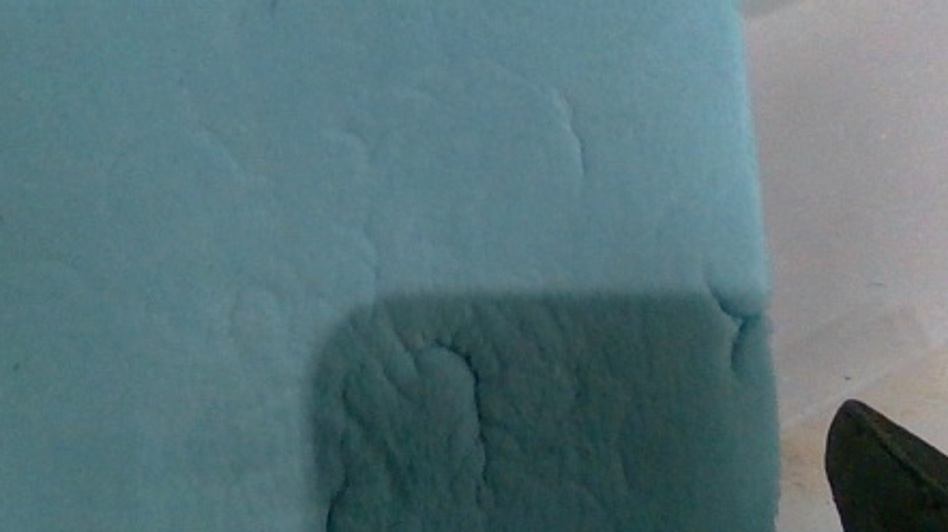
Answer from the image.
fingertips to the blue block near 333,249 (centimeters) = 4.6
